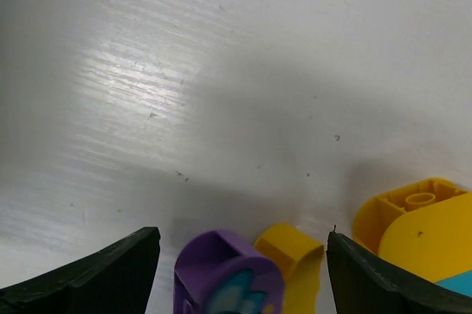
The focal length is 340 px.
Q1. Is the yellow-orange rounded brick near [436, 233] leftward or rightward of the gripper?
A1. Right.

